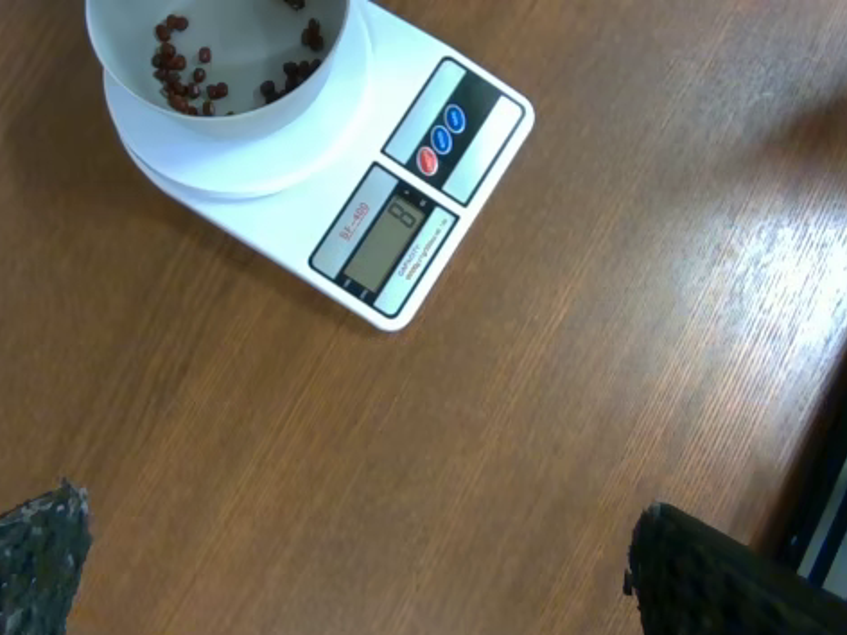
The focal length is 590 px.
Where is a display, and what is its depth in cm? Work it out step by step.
Position in the image: (401, 217)
Edges: (359, 283), (410, 205)
Span in the image = sqrt((410 - 359)**2 + (283 - 205)**2) = 93 px
True span ~ 5.1 cm
Distance = focal length * true span / span in the image = 590 * 5.1 / 93 = 32.4 cm
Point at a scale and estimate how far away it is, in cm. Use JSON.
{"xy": [350, 194], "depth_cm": 31.2}
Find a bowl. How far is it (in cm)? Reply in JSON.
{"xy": [250, 29], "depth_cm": 30.5}
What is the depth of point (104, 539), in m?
0.312
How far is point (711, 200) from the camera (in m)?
0.331
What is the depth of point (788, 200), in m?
0.330
